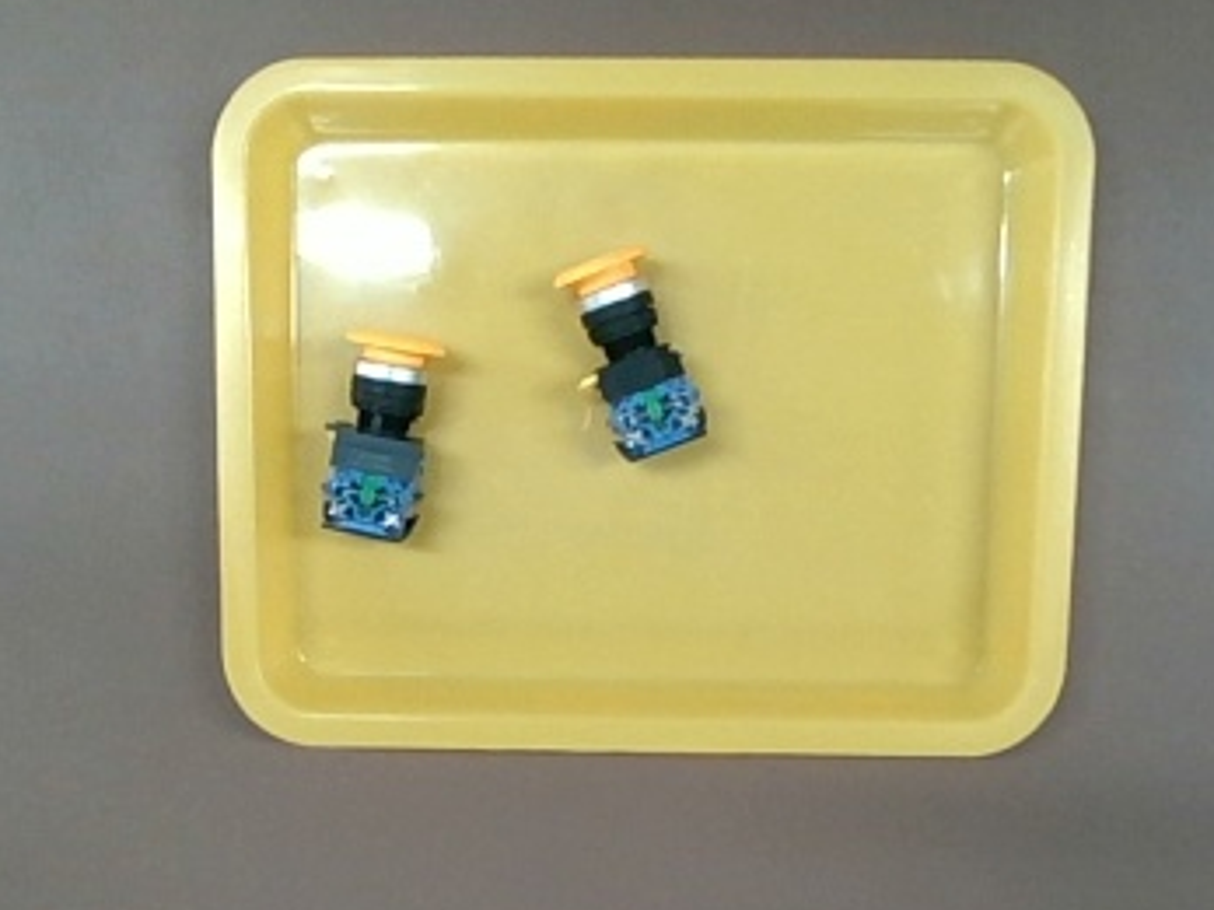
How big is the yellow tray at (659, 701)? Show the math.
Real size ≈ 33.7 cm
Edge pixels: (220, 404), (1080, 410)
Size in pixels = √((1080 - 220)² + (410 - 404)²) = 860 px
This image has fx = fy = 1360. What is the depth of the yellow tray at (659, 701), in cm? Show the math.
Distance = focal length × real size / size in pixels = 1360 × 33.7 / 860 = 53.3 cm
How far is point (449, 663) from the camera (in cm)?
56.9
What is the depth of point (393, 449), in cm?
52.9
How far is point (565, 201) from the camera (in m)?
0.54
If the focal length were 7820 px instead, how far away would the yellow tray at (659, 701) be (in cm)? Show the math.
Distance = focal length × real size / size in pixels = 7820 × 33.7 / 860 = 306.4 cm
